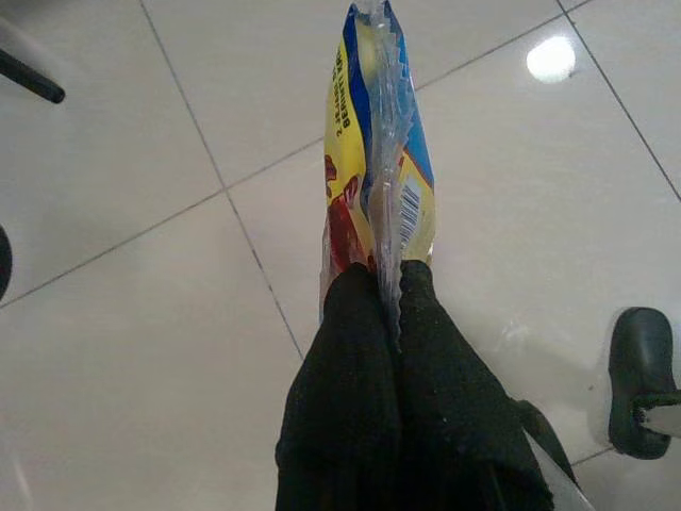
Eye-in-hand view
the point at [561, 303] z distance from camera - 576 millimetres
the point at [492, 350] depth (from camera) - 586 millimetres
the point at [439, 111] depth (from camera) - 622 millimetres
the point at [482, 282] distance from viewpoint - 594 millimetres
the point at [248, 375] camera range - 629 millimetres
